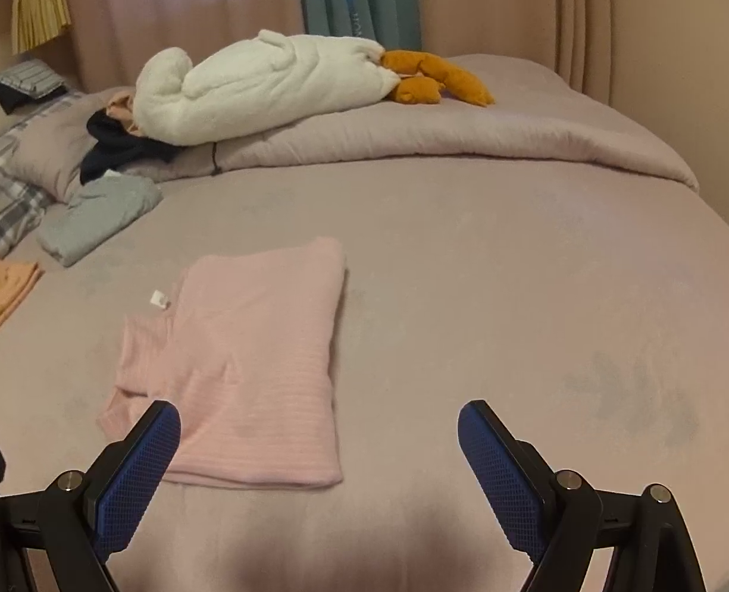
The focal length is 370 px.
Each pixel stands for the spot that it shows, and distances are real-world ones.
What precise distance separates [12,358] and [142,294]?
0.221 m

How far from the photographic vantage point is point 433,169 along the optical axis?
58.0cm

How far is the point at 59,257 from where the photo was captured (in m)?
0.456

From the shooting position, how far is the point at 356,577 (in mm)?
176

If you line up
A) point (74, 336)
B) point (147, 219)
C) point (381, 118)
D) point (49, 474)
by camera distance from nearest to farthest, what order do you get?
point (49, 474) < point (74, 336) < point (147, 219) < point (381, 118)

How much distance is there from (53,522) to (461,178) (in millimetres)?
605

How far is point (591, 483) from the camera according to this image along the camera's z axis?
207 mm

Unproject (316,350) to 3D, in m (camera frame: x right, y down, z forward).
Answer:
(-0.033, 0.039, 0.256)

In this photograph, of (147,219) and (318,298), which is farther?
(147,219)

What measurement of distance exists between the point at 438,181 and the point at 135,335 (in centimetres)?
47.0

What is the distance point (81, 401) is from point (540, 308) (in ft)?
1.528

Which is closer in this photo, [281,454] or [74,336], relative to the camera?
[281,454]

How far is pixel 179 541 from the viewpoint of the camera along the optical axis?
18.6 cm

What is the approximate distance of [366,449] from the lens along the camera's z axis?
0.244 m

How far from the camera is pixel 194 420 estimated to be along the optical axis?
229 millimetres

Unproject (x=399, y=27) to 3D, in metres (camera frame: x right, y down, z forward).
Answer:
(0.154, -0.961, 1.060)

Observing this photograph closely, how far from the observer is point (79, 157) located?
2.072 ft

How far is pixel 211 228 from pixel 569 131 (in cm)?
65.1

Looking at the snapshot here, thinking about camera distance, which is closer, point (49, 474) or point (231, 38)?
point (49, 474)

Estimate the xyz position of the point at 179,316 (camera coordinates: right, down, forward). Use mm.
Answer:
(-158, 18, 288)

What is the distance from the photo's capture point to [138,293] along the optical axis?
391 millimetres

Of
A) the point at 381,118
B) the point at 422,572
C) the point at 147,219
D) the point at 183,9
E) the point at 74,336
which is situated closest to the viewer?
the point at 422,572

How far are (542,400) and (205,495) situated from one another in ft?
0.874
